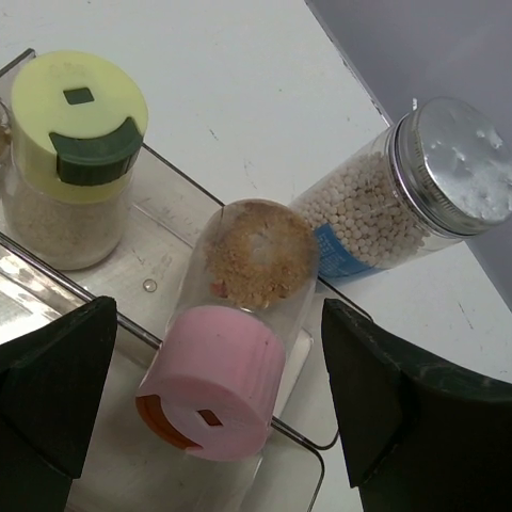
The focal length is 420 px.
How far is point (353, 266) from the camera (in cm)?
20.8
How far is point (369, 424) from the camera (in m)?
0.096
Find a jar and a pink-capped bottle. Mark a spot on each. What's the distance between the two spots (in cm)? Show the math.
Jar: at (433, 181), depth ≈ 15.3 cm
Pink-capped bottle: at (205, 397), depth ≈ 13.3 cm
Gap in the image plane ≈ 11.0 cm
Depth gap = 15.3 - 13.3 = 2.0 cm
Distance = √(gap in the image plane² + depth gap²) = √(11.0² + 2.0²) = 11.2 cm
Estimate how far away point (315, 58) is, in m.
0.374
